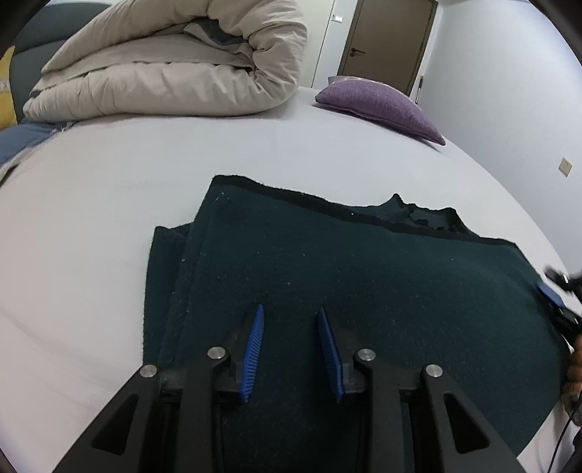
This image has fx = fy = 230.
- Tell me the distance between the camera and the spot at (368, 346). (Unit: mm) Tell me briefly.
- 108 mm.
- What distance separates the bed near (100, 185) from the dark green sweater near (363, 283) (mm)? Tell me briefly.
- Just about 279 mm.
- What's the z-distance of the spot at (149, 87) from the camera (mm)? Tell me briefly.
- About 323 mm.
